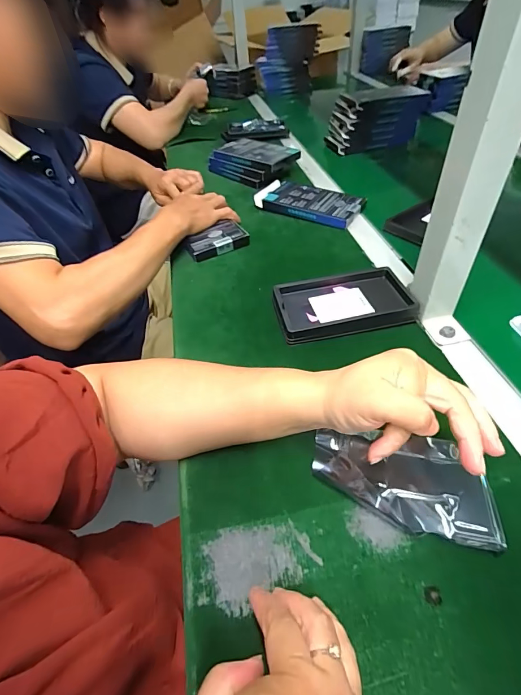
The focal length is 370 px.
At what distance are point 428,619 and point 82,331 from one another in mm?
438

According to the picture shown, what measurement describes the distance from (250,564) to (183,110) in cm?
119.2

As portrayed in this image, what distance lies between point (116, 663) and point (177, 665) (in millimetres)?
85

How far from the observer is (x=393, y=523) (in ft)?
0.939

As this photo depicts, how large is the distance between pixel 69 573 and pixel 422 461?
0.284m

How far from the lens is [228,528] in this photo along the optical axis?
0.960 feet

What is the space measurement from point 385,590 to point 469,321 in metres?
0.362

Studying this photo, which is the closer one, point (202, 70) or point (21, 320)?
point (21, 320)

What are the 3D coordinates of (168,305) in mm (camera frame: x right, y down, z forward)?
(-257, -116, 1017)

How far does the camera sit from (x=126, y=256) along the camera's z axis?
0.481m

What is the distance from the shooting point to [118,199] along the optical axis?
121.6 cm

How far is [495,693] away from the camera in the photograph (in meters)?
0.218

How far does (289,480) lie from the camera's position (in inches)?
12.45

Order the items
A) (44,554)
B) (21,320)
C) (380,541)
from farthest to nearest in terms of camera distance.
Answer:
(21,320), (380,541), (44,554)

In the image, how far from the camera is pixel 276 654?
0.182 m

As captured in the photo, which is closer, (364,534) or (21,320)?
(364,534)

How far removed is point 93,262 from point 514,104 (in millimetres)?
457

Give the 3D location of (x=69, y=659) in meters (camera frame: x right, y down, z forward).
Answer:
(-0.107, 0.174, 0.203)

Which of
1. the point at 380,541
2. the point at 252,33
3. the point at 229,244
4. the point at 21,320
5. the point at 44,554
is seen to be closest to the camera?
the point at 44,554

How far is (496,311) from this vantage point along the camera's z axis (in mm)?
466

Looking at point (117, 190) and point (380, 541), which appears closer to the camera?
point (380, 541)

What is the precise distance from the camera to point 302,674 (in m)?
0.172

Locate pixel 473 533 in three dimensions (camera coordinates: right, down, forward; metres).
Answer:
(0.160, 0.140, 0.275)
